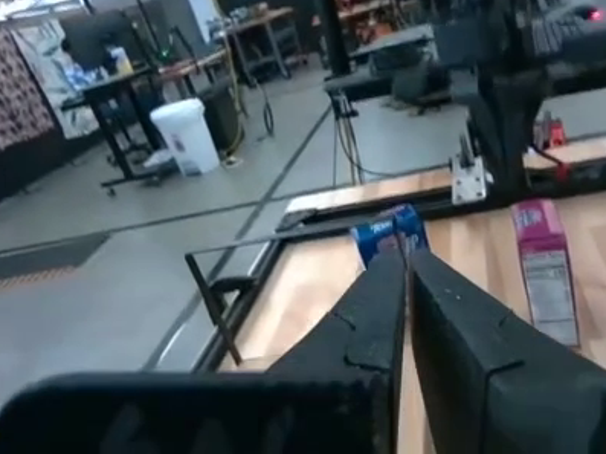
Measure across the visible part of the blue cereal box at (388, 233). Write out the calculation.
True size ≈ 7.4 cm
Opposite edges: (356, 242), (423, 224)
Apparent size = √((423 - 356)² + (242 - 224)²) = 69 px
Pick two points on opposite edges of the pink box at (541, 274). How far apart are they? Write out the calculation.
True size ≈ 3.8 cm
Opposite edges: (524, 278), (569, 270)
Apparent size = √((569 - 524)² + (278 - 270)²) = 46 px
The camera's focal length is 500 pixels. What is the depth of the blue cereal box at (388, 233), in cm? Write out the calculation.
Distance = focal length · true size / apparent size = 500 · 7.4 / 69 = 53.6 cm
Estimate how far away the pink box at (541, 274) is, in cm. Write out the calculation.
Distance = focal length · true size / apparent size = 500 · 3.8 / 46 = 41.3 cm
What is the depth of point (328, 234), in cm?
79.1
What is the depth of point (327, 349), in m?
0.06
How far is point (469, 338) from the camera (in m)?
0.07
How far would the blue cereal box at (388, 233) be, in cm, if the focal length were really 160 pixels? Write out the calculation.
Distance = focal length · true size / apparent size = 160 · 7.4 / 69 = 17.2 cm
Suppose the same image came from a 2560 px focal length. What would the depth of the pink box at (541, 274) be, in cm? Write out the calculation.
Distance = focal length · true size / apparent size = 2560 · 3.8 / 46 = 211.5 cm
